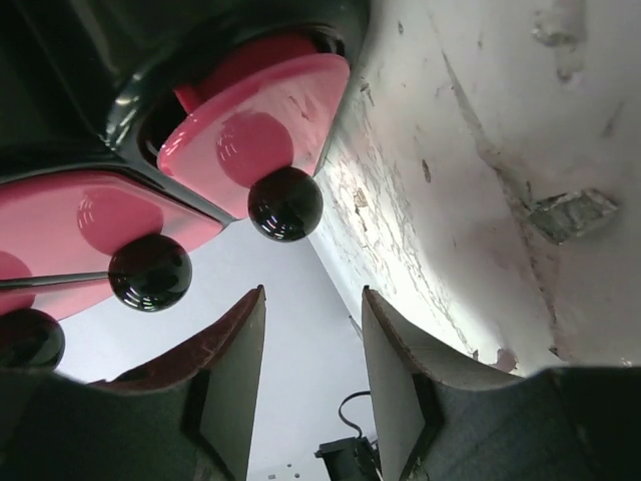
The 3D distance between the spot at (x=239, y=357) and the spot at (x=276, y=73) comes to 6.7 cm.
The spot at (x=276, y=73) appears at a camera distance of 7.4 cm.
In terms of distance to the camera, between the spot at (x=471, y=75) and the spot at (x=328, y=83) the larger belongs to the spot at (x=328, y=83).
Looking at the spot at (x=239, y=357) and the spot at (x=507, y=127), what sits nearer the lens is the spot at (x=507, y=127).
